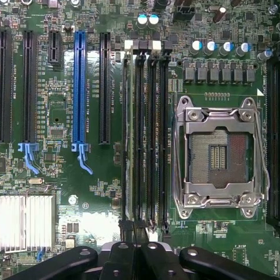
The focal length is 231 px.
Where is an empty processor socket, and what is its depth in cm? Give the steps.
Position in the image: (220, 154)
Endpoints: (220, 208), (221, 108)
Apparent size = √((221 - 220)² + (208 - 108)²) = 100 px
Real size ≈ 8.3 cm
Depth = focal length · real size / apparent size = 231 · 8.3 / 100 = 19.2 cm
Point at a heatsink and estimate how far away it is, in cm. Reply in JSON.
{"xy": [24, 221], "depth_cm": 17.9}
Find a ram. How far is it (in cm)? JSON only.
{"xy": [131, 129], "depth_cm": 19.0}
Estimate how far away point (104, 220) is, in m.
0.190
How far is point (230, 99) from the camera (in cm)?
19.6
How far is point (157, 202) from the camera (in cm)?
19.0
